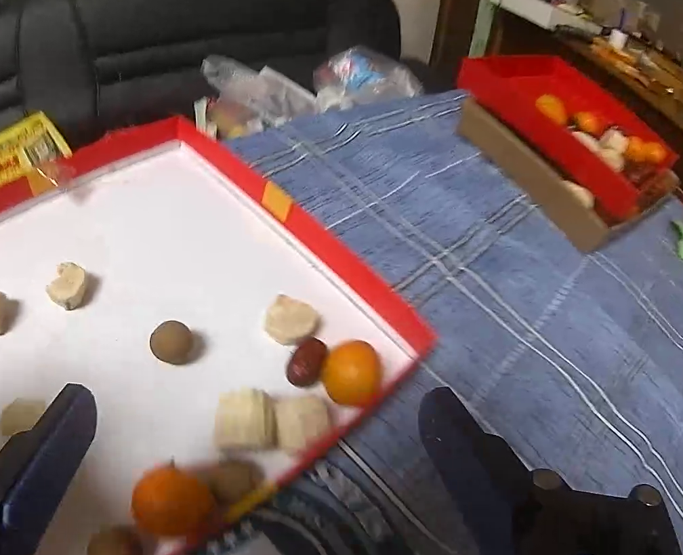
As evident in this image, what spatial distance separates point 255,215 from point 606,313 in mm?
290

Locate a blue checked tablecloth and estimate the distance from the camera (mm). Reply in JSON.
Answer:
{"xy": [500, 272], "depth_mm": 299}

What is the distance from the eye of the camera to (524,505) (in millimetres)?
69

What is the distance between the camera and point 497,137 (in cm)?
38.6

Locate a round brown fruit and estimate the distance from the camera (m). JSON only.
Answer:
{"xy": [171, 341], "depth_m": 0.193}

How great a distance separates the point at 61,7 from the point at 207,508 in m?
1.103

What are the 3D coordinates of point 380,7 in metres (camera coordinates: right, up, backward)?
(0.155, 0.796, -1.055)

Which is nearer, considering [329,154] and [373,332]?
[373,332]

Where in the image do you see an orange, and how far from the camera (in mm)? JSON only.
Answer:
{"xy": [173, 501], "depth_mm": 135}

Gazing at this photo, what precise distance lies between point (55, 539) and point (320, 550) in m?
0.122

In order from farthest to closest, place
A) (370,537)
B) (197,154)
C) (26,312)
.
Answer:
(197,154) > (26,312) > (370,537)

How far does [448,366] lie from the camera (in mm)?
241

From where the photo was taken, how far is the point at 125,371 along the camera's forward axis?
0.191 m

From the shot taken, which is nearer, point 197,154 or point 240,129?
point 197,154

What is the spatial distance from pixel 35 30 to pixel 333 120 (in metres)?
0.871

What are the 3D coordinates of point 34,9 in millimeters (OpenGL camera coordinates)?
(-702, 676, -649)

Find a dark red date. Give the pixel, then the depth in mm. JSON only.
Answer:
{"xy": [305, 362], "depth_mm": 203}

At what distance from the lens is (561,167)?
0.362 metres

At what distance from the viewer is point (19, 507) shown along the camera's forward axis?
0.053 meters

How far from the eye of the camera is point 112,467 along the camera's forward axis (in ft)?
0.518

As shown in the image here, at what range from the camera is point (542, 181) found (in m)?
0.358
